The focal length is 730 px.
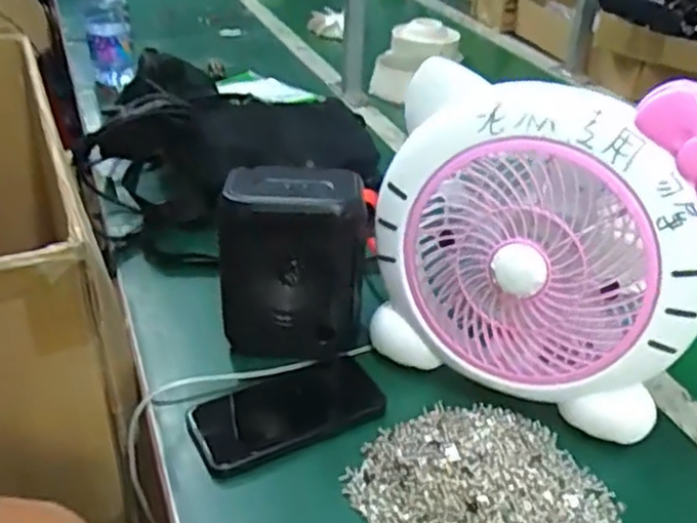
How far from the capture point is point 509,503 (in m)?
0.49

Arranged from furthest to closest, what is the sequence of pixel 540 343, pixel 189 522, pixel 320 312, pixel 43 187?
pixel 43 187
pixel 320 312
pixel 540 343
pixel 189 522

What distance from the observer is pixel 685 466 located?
1.815ft

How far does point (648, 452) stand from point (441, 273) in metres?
0.21

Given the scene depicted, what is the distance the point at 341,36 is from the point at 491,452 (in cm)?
94.7

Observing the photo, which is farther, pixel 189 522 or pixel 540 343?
pixel 540 343

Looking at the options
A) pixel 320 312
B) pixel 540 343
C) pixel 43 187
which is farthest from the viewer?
pixel 43 187

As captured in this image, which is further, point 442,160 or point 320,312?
point 320,312

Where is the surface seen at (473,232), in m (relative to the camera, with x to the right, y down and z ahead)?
(0.092, -0.022, 0.535)

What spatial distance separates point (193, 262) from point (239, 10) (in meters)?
0.73

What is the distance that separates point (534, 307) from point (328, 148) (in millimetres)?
349

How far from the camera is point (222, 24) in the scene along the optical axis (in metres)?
1.28

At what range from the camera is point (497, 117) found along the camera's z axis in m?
0.51

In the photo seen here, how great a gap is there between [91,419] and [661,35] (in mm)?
957

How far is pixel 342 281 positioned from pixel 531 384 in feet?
0.56

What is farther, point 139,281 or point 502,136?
point 139,281

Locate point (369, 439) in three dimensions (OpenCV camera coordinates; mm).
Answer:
(16, 134, 549)

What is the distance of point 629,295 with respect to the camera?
0.50 m

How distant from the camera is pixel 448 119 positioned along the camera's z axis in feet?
1.75

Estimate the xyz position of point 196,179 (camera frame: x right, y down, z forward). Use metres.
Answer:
(-0.161, -0.087, 0.780)

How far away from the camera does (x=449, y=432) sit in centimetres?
54.2

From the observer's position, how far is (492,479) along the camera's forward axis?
0.50 metres

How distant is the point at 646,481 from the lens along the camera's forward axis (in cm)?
53.8
